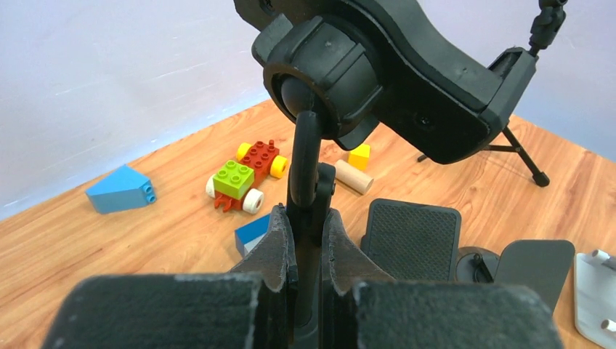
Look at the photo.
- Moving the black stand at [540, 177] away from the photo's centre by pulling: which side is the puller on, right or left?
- Right
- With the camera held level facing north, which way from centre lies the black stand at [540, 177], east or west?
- East
